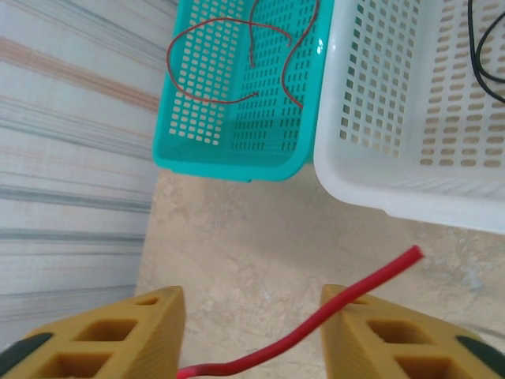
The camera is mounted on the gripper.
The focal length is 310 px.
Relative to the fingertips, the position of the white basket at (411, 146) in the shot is higher.
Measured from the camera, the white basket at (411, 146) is 11in away.
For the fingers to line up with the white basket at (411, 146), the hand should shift 6in right.
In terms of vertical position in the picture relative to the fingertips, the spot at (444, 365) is further down.
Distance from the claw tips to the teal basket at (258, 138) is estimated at 14in.
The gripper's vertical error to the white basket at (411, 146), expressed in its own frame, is 1in down.
